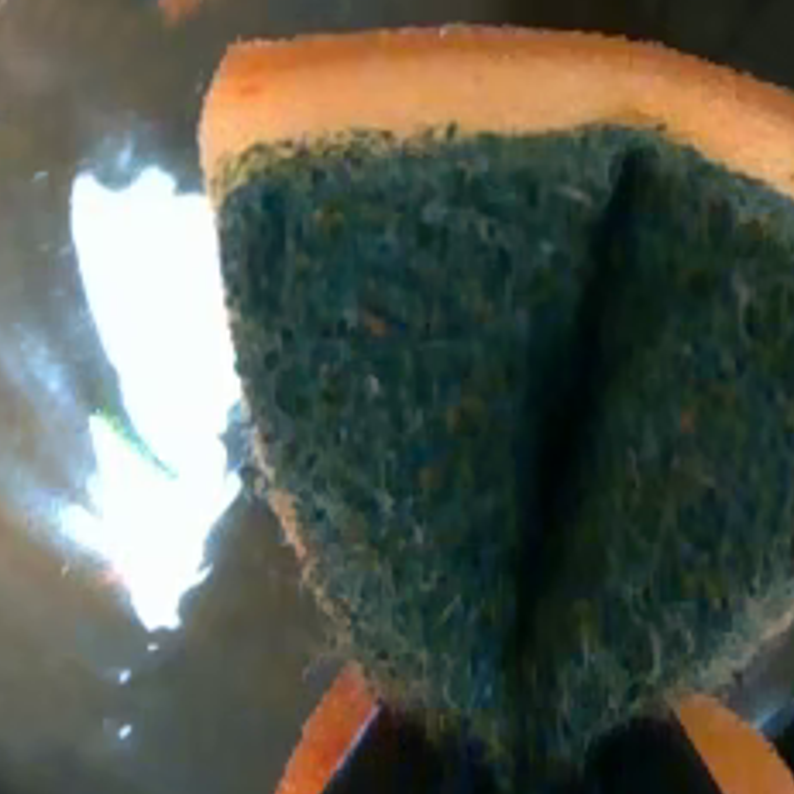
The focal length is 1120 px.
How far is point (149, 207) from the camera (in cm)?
15.9
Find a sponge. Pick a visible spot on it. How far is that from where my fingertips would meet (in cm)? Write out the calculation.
Where the fingertips would meet: at (512, 678), depth ≈ 9.5 cm
Sponge: at (634, 314), depth ≈ 7.3 cm
Forward = object depth − fingertip depth = 7.3 − 9.5 = -2.2 cm
Right of the fingertips ≈ 0.8 cm
Down from the fingertips ≈ -3.2 cm
Total distance = √(forward² + right² + down²) = √((-2.2)² + 0.8² + (-3.2)²) = 4.0 cm
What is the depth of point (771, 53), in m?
0.15
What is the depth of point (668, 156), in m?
0.07
